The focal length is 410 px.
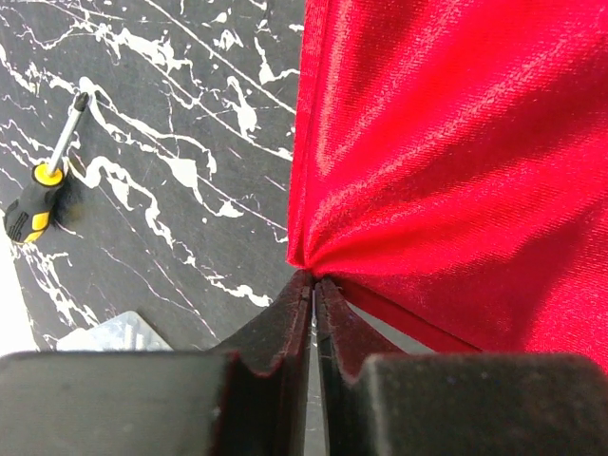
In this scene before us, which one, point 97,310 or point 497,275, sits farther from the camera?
point 97,310

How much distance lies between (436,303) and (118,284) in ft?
0.708

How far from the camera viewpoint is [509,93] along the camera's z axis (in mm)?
88

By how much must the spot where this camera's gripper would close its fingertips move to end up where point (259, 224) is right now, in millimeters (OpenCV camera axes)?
(-21, -20, 15)

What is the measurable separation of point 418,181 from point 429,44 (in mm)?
34

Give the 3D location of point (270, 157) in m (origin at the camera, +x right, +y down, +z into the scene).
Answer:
(-0.012, -0.025, 0.149)

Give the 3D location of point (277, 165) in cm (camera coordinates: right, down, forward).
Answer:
(-0.9, -2.2, 14.7)

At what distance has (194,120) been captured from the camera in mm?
167

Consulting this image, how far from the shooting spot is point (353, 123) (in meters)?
0.116

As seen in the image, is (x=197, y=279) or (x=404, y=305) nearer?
(x=404, y=305)

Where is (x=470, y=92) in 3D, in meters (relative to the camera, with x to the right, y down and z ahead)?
(0.039, -0.032, 0.095)

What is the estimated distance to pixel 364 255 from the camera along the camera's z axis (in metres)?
0.124

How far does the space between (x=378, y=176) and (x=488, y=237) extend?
3.3 centimetres

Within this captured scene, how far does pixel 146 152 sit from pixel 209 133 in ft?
0.158

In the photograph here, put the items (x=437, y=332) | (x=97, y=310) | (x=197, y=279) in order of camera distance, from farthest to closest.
(x=97, y=310)
(x=197, y=279)
(x=437, y=332)

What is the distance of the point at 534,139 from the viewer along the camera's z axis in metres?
0.091

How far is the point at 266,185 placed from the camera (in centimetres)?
15.4

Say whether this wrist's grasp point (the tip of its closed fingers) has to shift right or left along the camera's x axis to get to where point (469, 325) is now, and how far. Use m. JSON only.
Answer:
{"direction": "right", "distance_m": 0.044}

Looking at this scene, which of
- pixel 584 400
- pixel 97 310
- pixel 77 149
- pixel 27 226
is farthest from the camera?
pixel 97 310

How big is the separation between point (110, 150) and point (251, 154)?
10.2 centimetres

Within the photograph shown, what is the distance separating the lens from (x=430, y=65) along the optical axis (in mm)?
100

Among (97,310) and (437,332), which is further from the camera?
(97,310)

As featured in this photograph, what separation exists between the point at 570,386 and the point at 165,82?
17.5 centimetres

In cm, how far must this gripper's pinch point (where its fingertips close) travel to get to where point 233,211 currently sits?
4.7

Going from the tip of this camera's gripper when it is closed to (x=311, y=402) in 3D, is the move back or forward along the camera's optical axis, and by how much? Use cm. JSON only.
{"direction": "forward", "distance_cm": 3.2}

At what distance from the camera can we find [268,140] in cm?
14.6

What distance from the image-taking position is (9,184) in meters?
0.329
